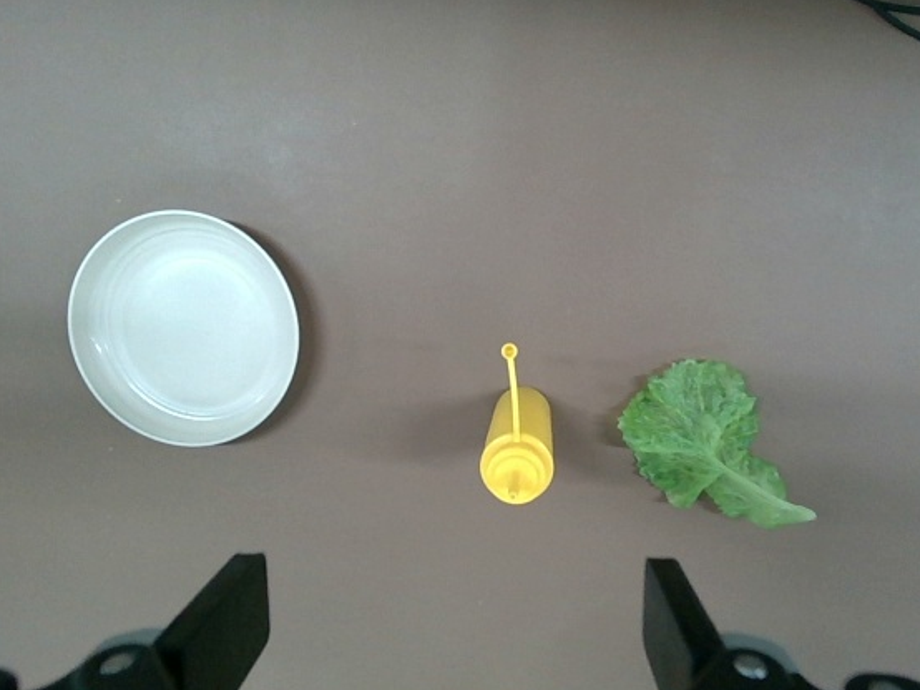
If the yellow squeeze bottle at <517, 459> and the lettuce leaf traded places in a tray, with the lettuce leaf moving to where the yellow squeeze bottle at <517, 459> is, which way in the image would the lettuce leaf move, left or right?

left

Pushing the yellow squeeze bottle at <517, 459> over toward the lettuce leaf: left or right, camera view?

right

